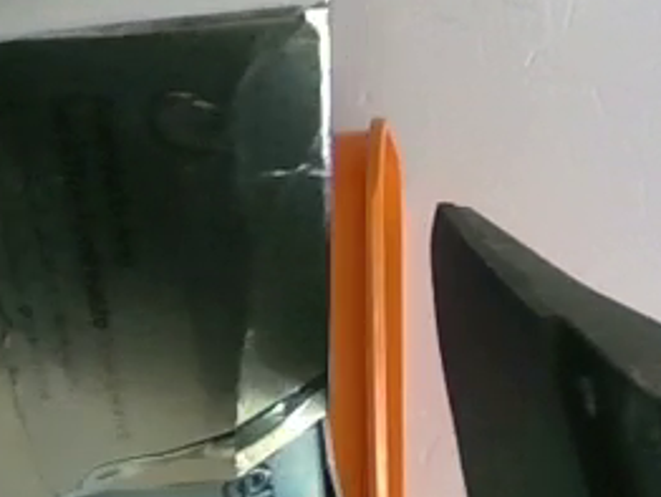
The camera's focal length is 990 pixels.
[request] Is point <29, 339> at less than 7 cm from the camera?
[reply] no
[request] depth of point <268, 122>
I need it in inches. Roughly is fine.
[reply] 4 in
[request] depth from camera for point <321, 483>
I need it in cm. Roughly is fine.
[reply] 13 cm
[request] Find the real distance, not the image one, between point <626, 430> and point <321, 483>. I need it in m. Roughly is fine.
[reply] 0.06 m
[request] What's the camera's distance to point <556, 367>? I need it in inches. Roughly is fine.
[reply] 4 in
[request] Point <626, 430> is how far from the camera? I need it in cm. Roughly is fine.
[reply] 8 cm
